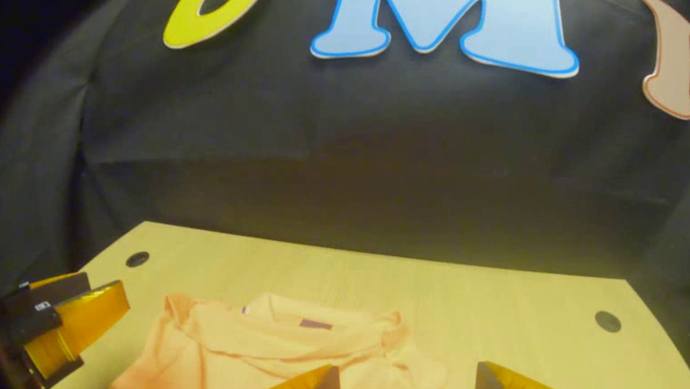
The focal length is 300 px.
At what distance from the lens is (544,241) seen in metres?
0.38

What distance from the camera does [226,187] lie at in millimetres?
482

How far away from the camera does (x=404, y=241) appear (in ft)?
1.44

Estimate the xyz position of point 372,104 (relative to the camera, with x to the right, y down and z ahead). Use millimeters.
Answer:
(31, -138, 371)

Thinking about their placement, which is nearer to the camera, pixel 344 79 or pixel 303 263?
pixel 344 79

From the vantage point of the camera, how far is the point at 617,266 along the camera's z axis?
34.8 centimetres

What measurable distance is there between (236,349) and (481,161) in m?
0.40

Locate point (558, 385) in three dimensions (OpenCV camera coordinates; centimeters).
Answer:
(22.2, 22.5, 17.8)

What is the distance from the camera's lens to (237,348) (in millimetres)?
256

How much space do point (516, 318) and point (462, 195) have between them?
0.689 feet

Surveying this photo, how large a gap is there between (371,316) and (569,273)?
14.81 inches

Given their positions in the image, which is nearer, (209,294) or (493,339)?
(493,339)

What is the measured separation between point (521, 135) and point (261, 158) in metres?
0.38

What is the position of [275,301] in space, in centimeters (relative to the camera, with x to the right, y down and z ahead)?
(-9.4, 14.8, 34.0)

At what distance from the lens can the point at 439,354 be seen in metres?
0.25

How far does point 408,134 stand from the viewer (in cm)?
37.3

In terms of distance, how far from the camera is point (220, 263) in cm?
42.8

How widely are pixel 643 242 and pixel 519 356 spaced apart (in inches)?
15.19

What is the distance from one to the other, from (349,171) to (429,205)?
12.8 cm

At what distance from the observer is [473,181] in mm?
372

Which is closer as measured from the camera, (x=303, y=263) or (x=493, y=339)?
(x=493, y=339)
